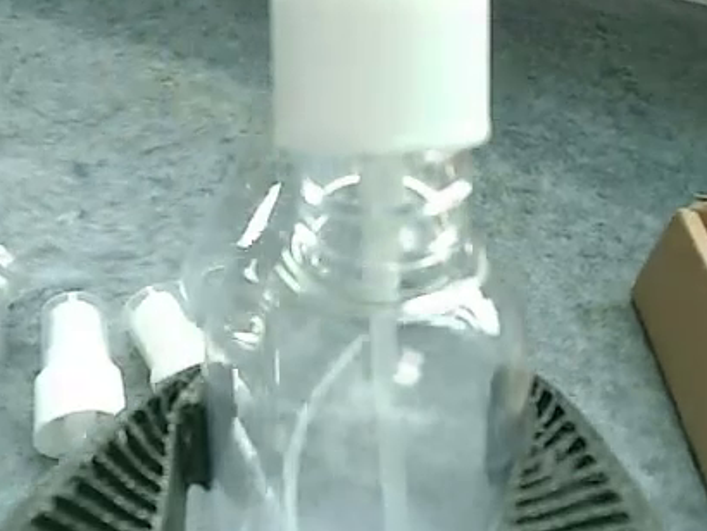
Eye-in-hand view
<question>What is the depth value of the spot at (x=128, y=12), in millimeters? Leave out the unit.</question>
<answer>329</answer>
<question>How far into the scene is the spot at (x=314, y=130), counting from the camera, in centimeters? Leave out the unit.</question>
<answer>7.4</answer>
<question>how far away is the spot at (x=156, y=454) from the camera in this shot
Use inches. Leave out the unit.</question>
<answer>3.9</answer>
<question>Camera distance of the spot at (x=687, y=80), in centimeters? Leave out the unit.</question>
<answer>35.0</answer>
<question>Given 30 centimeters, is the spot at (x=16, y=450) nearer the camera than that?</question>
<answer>yes</answer>
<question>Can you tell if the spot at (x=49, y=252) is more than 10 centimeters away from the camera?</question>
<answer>yes</answer>
